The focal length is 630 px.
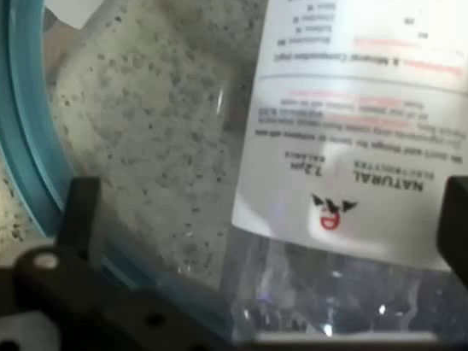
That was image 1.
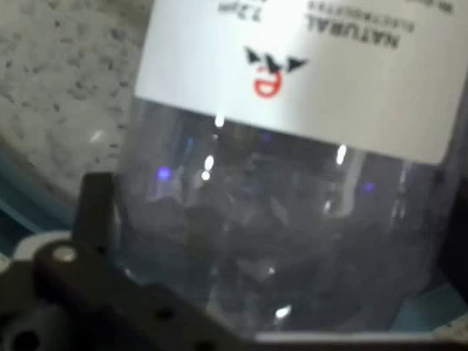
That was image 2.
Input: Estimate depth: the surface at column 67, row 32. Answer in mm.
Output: 195 mm
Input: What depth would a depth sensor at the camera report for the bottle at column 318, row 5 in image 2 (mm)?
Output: 121 mm
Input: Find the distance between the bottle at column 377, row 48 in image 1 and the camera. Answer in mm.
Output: 179 mm
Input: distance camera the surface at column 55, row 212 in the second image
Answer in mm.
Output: 191 mm
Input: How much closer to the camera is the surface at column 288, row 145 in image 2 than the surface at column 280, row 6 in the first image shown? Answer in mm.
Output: 74 mm
